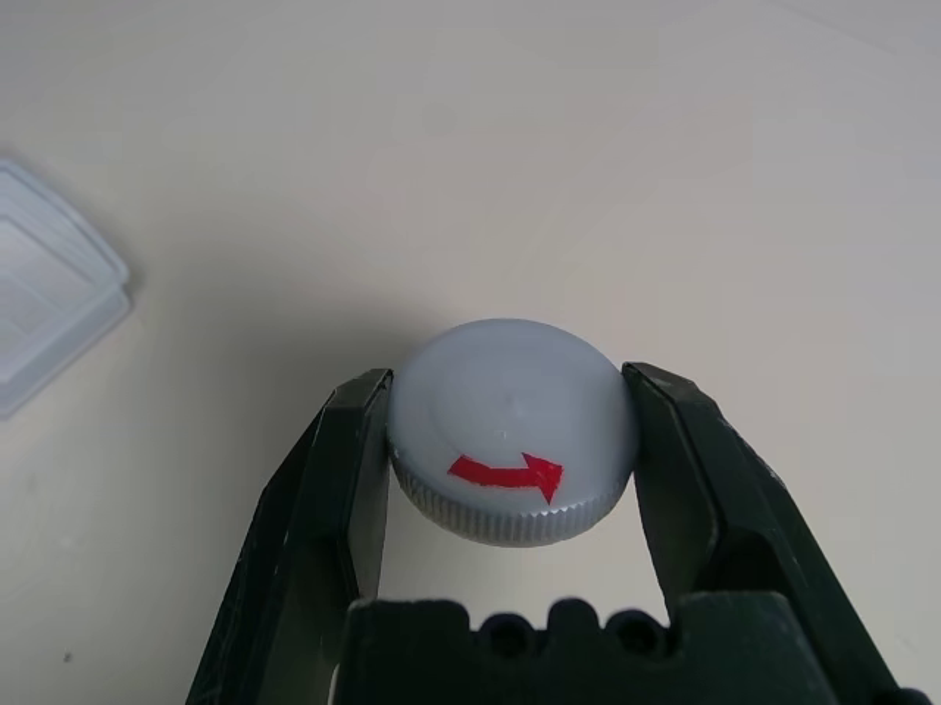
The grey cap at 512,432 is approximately 1.9 inches in width.
